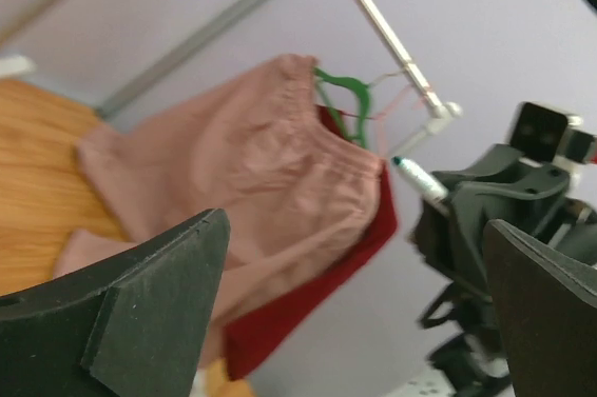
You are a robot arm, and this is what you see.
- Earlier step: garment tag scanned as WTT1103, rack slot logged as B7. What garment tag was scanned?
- The garment tag scanned was WTT1103.
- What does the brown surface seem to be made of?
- It seems to be made of wood.
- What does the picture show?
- Pink and red garments hang from a white rack by a wooden surface, with black gripper jaws in the foreground and a black mechanical device on the right.
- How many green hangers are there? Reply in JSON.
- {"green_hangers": 1}
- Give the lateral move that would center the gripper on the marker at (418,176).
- About 1.1 inches right, I think.
